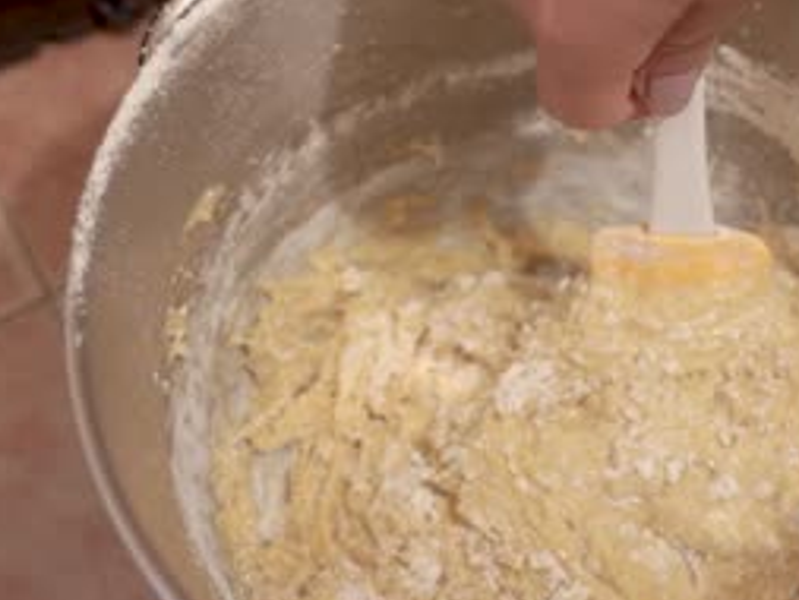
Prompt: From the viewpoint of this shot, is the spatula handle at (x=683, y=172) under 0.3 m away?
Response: no

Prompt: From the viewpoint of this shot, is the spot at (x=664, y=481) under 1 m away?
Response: yes

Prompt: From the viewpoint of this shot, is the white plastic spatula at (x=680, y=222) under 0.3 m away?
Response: no

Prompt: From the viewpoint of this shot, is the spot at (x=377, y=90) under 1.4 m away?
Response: yes

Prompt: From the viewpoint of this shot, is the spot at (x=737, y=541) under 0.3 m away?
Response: no

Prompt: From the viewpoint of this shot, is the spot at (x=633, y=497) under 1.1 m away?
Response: yes

